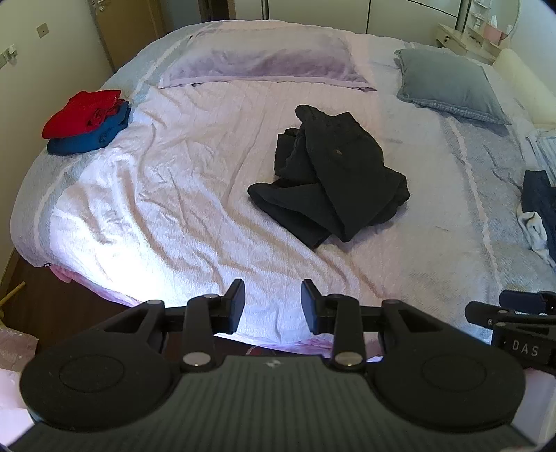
<question>Can you see the bed? Return a boolean.</question>
<answer>True</answer>
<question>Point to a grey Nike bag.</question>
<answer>I don't see the grey Nike bag anywhere in the frame.</answer>
<question>The folded red garment — depth? Round it.</question>
<answer>53 centimeters.</answer>
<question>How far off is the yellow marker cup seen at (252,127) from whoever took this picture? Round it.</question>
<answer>I don't see any yellow marker cup in this image.</answer>
<question>Let me know the depth of the spot at pixel (324,213). Round it.</question>
<answer>43 centimeters.</answer>
<question>What's the range from the camera to the lilac pillow seen at (261,62)? Round it.</question>
<answer>71 centimeters.</answer>
<question>Find a grey pillow. Give the pixel, then the depth in centimeters.</question>
<answer>(448,83), 63 centimeters</answer>
<question>From the camera, how far is the spot at pixel (425,145)? Round it.</question>
<answer>60 centimeters.</answer>
